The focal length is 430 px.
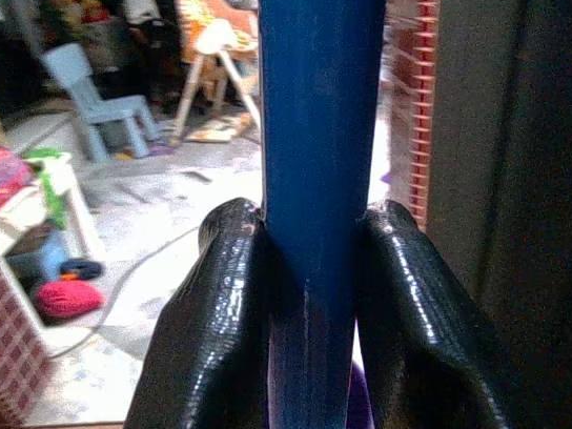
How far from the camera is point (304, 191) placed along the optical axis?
0.076 meters

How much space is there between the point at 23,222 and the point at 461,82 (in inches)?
44.05

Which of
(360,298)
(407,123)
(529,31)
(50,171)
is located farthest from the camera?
(50,171)

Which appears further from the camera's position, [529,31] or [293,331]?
[529,31]

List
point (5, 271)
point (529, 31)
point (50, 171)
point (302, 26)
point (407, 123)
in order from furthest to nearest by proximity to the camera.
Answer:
point (50, 171) > point (5, 271) > point (407, 123) > point (529, 31) > point (302, 26)

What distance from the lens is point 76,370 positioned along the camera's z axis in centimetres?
112.5

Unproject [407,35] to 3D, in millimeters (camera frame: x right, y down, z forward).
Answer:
(188, -277, 652)

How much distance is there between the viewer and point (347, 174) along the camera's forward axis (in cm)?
7.5

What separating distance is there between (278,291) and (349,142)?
34 millimetres

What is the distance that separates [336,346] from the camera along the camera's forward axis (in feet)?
0.312

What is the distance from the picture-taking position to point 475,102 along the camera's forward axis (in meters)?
0.643

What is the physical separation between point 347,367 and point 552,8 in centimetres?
62.2

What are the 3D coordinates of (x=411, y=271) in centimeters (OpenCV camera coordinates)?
(2.0, 0.9, 7.1)

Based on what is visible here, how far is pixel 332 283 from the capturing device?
0.085 metres

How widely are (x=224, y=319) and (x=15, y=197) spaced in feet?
4.191

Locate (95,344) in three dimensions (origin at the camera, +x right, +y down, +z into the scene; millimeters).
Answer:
(-535, 364, 1197)

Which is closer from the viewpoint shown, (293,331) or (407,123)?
(293,331)

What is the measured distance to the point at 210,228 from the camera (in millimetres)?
84

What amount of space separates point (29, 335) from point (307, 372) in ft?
3.890

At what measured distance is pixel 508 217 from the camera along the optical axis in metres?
0.706

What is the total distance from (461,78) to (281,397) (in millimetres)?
632

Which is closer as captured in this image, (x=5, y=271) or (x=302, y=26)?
(x=302, y=26)

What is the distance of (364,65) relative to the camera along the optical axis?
69 mm
